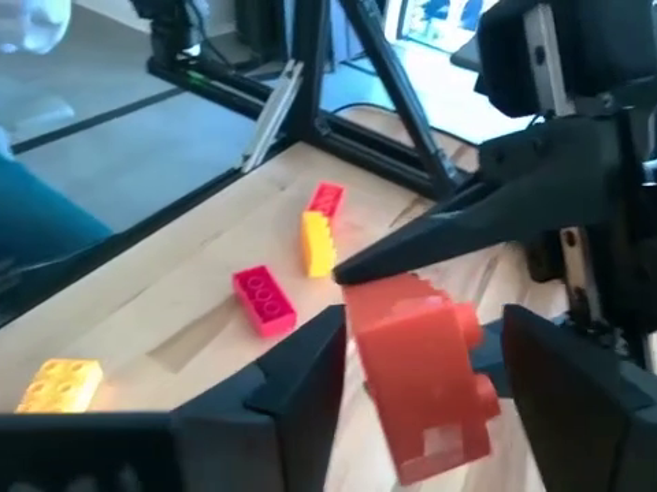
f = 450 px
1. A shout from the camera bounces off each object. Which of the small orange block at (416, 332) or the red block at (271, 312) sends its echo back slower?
the red block
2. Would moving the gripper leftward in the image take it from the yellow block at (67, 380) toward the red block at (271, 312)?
no
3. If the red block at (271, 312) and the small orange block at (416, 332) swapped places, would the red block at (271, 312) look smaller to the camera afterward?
no
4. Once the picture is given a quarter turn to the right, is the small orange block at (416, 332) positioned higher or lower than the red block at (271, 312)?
lower
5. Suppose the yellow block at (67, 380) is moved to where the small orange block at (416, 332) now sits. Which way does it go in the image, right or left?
right
